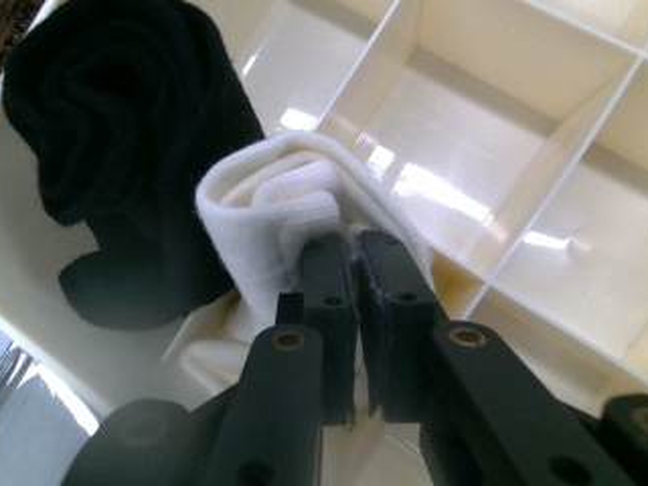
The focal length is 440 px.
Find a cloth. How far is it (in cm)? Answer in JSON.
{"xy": [124, 102], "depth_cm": 9.6}
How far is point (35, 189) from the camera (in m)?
0.117
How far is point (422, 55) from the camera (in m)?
0.156
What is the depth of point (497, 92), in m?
0.150
